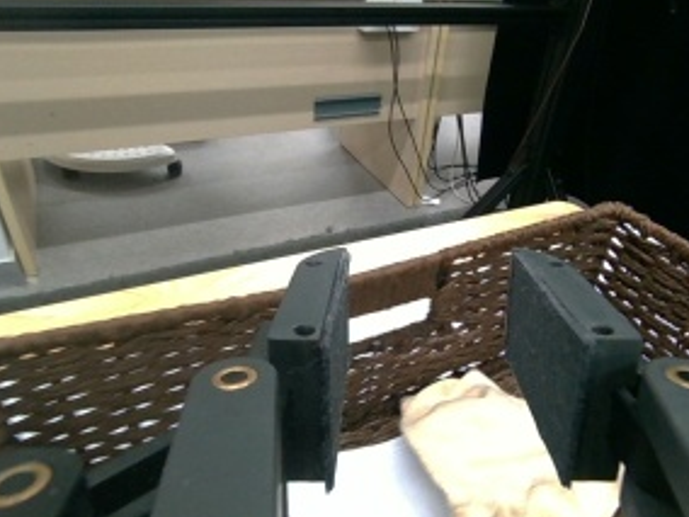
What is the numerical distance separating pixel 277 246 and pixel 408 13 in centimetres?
76.1

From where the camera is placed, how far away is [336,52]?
1.455m

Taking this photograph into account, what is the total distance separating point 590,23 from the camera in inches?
51.49

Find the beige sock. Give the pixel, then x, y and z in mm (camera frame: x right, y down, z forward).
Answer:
(479,445), at (72, 100, 277)

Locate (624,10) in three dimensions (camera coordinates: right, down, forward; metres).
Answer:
(0.723, -0.638, 1.312)

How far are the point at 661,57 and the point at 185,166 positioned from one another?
5.195 ft

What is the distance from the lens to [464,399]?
0.300m

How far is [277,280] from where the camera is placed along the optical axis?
468mm

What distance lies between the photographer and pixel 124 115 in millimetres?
1327

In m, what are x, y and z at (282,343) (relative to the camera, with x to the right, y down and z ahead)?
(-0.009, 0.012, 0.074)

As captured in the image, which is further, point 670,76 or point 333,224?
point 333,224

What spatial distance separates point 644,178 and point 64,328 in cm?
146.9

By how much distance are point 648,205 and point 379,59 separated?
0.845m

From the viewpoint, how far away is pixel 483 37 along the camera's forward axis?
1622mm

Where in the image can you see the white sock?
(369, 506)

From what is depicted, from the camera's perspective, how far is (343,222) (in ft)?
5.721

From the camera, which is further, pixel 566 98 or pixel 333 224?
pixel 333 224

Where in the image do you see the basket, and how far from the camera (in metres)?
(103,360), 0.238 metres

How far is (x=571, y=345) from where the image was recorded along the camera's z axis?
0.247 feet

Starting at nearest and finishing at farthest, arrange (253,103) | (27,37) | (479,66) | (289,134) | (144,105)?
1. (27,37)
2. (144,105)
3. (253,103)
4. (479,66)
5. (289,134)
